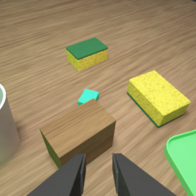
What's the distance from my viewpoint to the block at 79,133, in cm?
About 24cm.

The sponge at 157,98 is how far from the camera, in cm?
About 33cm.

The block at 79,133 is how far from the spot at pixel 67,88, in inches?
About 7in.

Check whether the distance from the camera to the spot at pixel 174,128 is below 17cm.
No.

